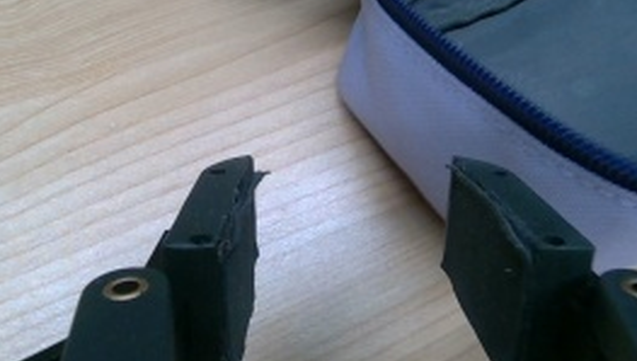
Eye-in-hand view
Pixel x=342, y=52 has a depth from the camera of 17.9 centimeters.
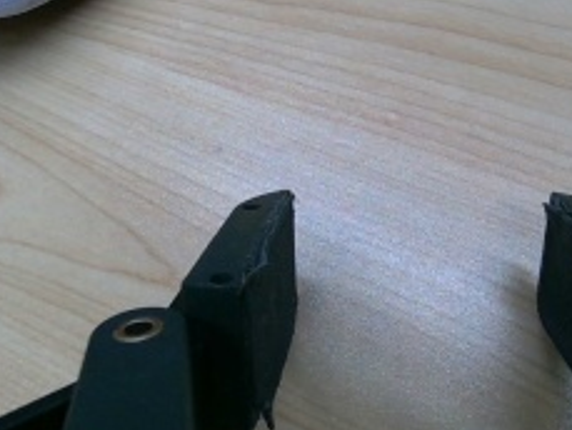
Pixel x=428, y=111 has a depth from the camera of 12.9 centimeters.
